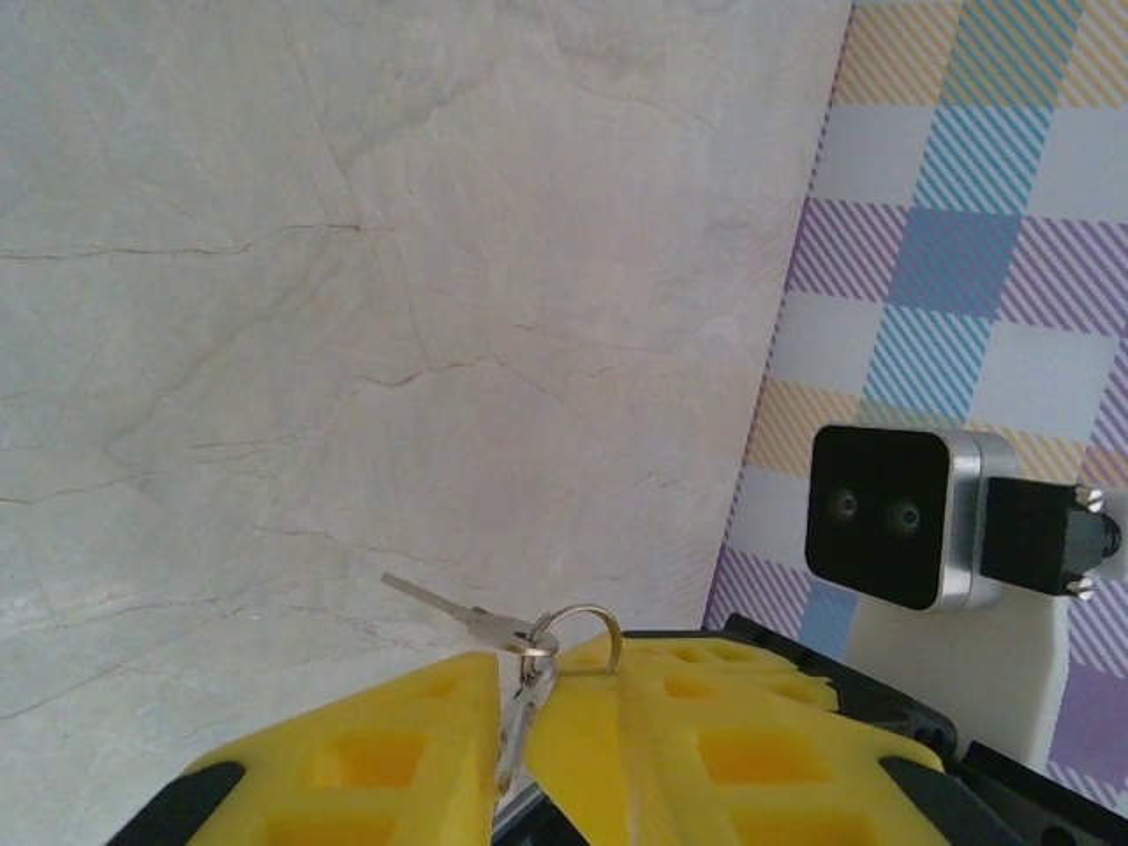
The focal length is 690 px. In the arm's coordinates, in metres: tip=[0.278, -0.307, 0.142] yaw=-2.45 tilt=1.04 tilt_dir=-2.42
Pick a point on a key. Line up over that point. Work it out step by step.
Key: pixel (513, 737)
Where the gripper would land: (74, 472)
Offset right in the image ≈ 0.012 m
Offset up in the image ≈ -0.031 m
Image right, in the arm's axes = (cos(yaw), sin(yaw)) = (cos(-2.45), sin(-2.45)) = (-0.770, -0.638)
Image up, in the arm's axes = (-sin(yaw), cos(yaw)) = (0.638, -0.770)
Move = offset right · image right + offset up · image up = 0.012 · (-0.770, -0.638) + (-0.031) · (0.638, -0.770) = (-0.029, 0.016) m
Goal = tip + move = (0.278, -0.307) + (-0.029, 0.016) = (0.249, -0.291) m
Distance to move = √((-0.029)² + 0.016²) = 0.033 m
Lined up to begin with (within 0.02 m)? 0.033 ≥ 0.02, so no
